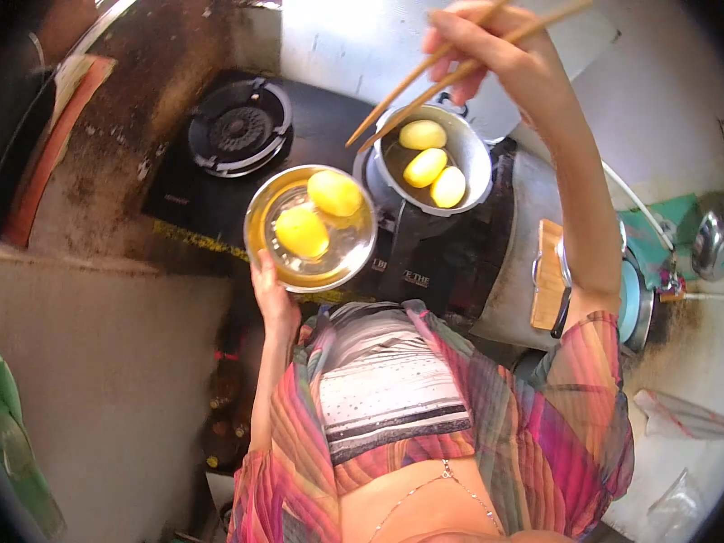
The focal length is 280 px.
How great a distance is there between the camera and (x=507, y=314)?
0.587 meters

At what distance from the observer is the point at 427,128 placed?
465 millimetres

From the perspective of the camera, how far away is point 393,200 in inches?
20.91

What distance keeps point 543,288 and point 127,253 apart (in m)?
1.079

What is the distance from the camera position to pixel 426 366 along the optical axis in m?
0.242

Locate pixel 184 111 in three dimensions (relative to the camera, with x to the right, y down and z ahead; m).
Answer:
(-0.459, -0.418, 0.523)

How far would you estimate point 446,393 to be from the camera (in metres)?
0.213

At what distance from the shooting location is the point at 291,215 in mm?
365

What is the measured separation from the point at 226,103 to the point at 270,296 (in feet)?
1.785

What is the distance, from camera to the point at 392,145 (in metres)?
0.510

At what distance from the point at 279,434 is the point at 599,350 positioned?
0.310 m

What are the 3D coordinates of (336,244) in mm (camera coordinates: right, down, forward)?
(-41, -43, 436)

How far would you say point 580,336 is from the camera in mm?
205

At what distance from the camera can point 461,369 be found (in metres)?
0.234

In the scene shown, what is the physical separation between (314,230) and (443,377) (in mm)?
252

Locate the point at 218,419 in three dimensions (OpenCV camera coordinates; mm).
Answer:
(-639, 658, 986)

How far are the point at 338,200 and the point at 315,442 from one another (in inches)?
12.21

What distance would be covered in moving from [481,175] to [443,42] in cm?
37.2
